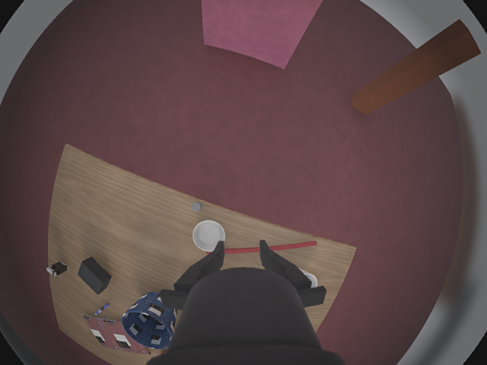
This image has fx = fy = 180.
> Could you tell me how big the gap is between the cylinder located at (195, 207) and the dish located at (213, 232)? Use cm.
2.2
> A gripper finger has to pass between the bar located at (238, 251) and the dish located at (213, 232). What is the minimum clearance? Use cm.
0.8
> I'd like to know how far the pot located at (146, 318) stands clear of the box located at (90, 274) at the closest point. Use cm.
9.0
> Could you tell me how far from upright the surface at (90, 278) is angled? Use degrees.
89
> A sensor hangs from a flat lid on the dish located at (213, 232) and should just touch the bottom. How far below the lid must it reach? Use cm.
2.0
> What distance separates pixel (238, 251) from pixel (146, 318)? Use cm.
31.6
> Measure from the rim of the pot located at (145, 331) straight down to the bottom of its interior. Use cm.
9.9
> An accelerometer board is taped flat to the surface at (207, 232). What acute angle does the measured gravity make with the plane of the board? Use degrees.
90
